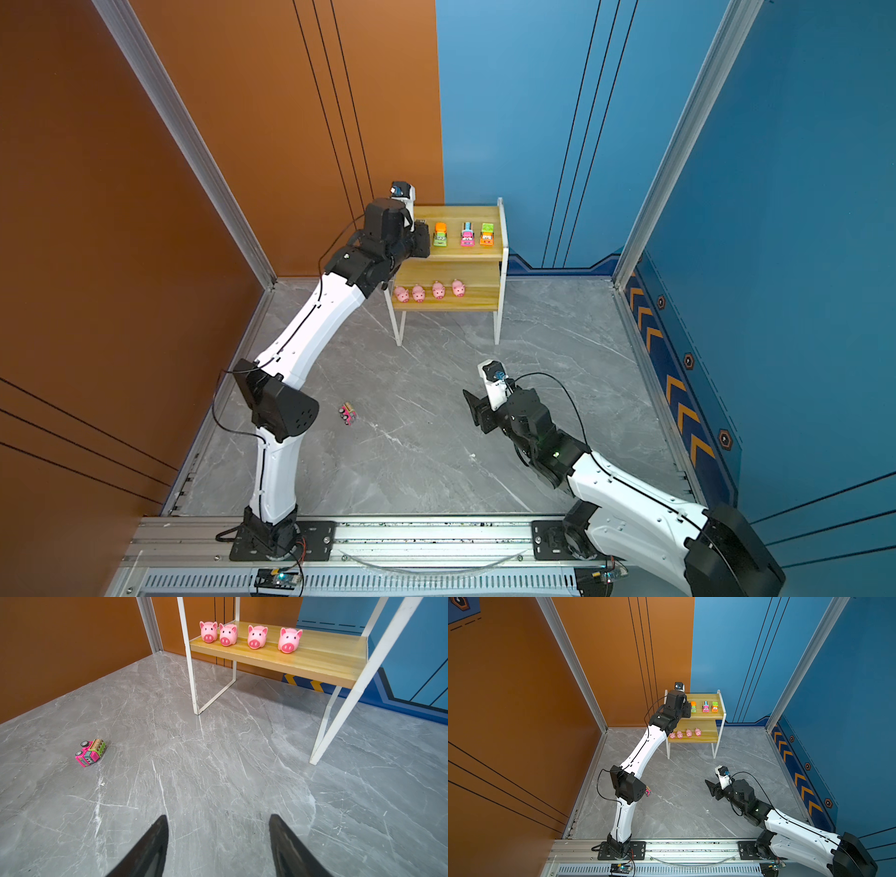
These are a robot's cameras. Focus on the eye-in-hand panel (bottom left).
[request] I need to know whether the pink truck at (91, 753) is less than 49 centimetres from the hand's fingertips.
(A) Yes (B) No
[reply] (A)
